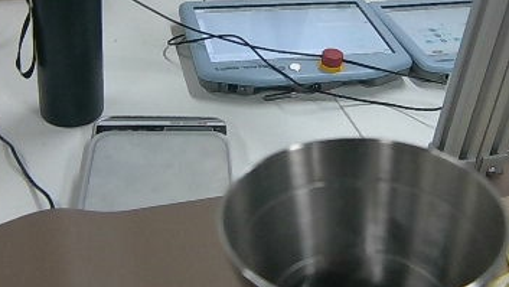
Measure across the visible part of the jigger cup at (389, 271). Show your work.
Physical span ~ 7.2 cm
Edge pixels: (237, 271), (499, 271)
Span in the image = 499 - 237 = 262 px
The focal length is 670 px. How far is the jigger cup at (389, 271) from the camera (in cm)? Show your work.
Distance = focal length * physical span / span in the image = 670 * 7.2 / 262 = 18.4 cm
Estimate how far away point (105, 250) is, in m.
0.47
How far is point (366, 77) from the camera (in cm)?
89.2
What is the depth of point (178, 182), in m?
0.65
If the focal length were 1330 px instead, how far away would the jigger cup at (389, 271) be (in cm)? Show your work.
Distance = focal length * physical span / span in the image = 1330 * 7.2 / 262 = 36.5 cm
